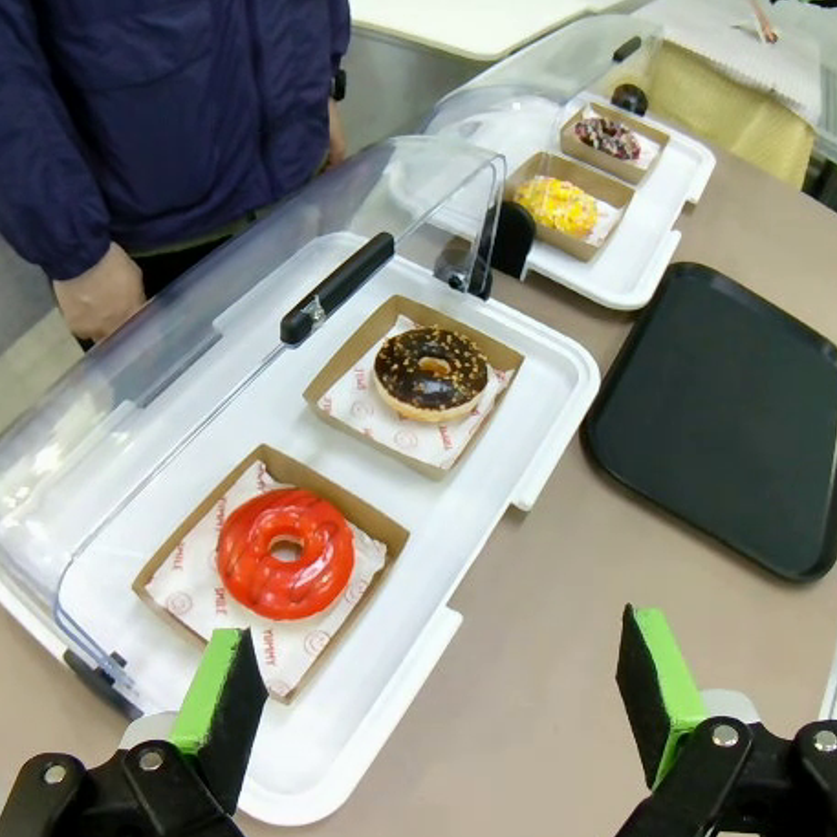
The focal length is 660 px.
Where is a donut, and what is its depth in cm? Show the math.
Position in the image: (275, 588)
Endpoints: (217, 554), (352, 554)
Span in pixels = 352 - 217 = 135 px
Physical span ≈ 8.9 cm
Depth = focal length * physical span / span in pixels = 660 * 8.9 / 135 = 43.5 cm
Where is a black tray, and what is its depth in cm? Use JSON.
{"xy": [724, 411], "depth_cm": 58.5}
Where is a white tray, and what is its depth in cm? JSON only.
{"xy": [317, 744], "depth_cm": 38.1}
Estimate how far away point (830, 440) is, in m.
0.579
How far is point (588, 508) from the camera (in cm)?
50.8
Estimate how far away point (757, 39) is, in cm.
155.3
